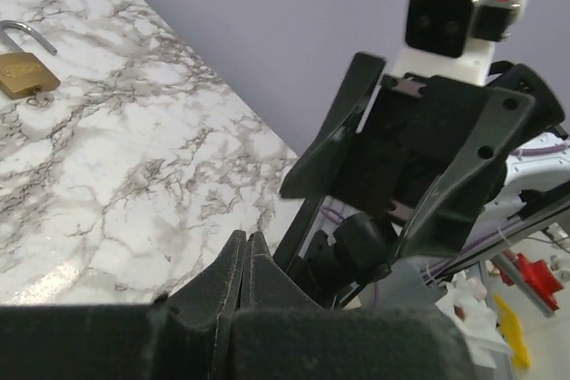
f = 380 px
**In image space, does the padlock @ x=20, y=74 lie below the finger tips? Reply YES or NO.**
NO

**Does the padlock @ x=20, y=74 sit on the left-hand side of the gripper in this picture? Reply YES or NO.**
YES

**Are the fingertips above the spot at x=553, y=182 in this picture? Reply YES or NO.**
NO

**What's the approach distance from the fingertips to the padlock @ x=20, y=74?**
~299mm

